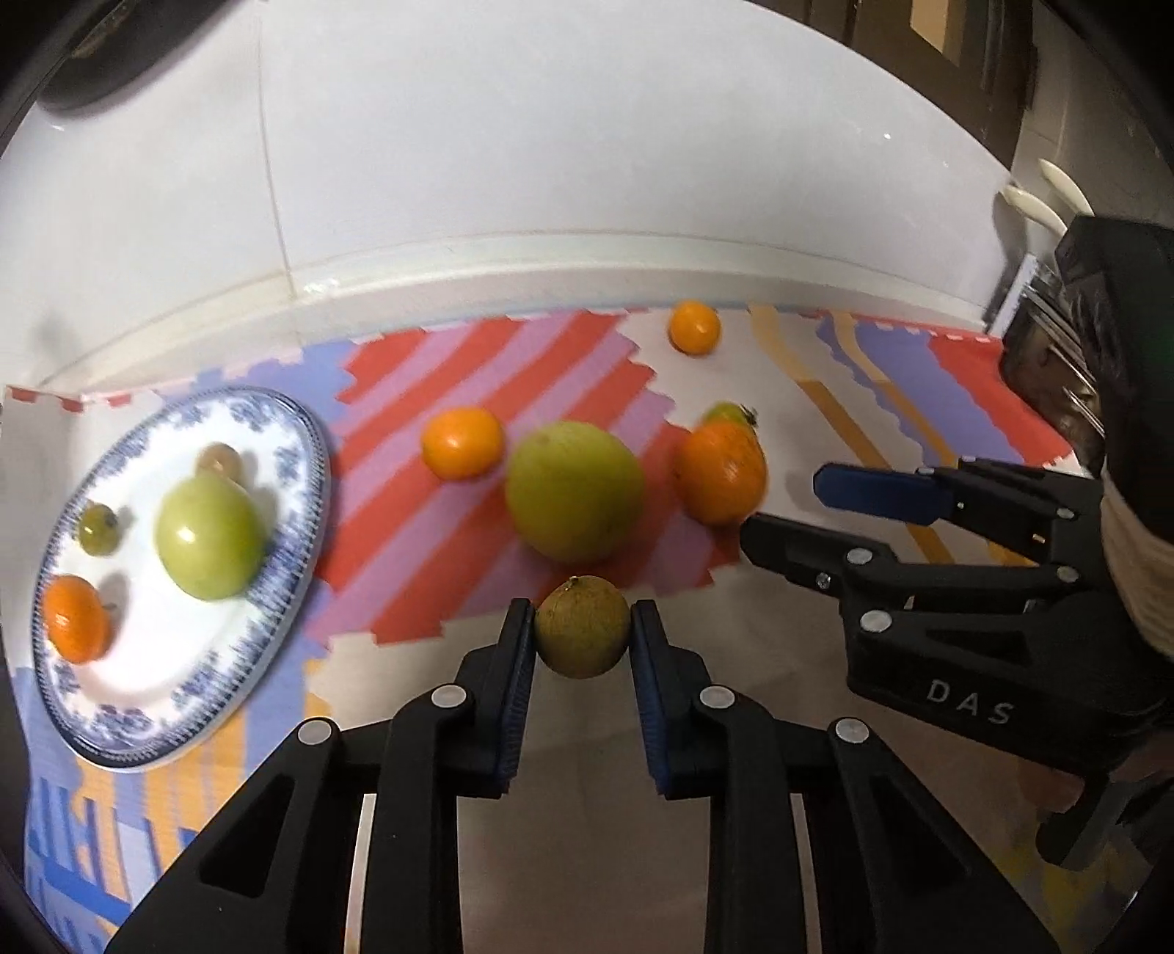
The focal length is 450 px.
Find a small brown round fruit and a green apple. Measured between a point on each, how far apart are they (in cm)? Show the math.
Small brown round fruit: pixel (580, 624), depth ≈ 10.3 cm
Green apple: pixel (210, 534), depth ≈ 11.8 cm
Gap across the image ≈ 13.1 cm
Depth gap = 11.8 - 10.3 = 1.5 cm
Straight-line distance = sqrt(gap across the image^2 + depth gap^2) = sqrt(13.1^2 + 1.5^2) = 13.2 cm
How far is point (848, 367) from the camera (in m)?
0.292
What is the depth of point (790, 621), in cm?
15.9
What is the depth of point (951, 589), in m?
0.076
